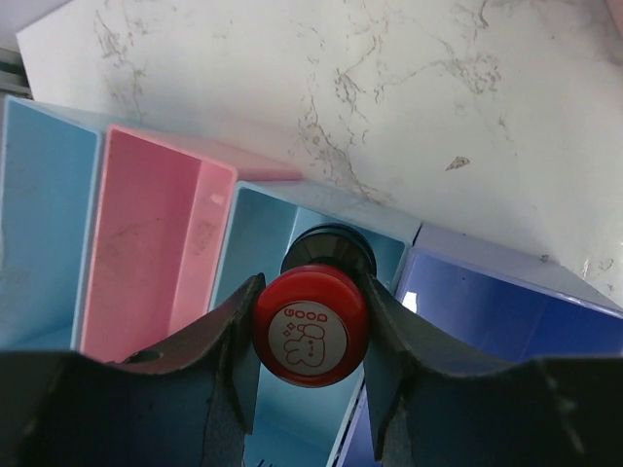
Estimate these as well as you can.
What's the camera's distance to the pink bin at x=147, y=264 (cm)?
The pink bin at x=147, y=264 sits about 22.7 cm away.

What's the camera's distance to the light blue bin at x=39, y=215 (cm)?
About 23.2 cm.

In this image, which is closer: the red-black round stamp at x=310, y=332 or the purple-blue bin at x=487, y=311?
The red-black round stamp.

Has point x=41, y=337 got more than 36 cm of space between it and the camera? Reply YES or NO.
NO.

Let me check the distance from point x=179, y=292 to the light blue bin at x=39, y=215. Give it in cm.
Roughly 9.6 cm in a straight line.

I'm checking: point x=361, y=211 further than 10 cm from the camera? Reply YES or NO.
YES.

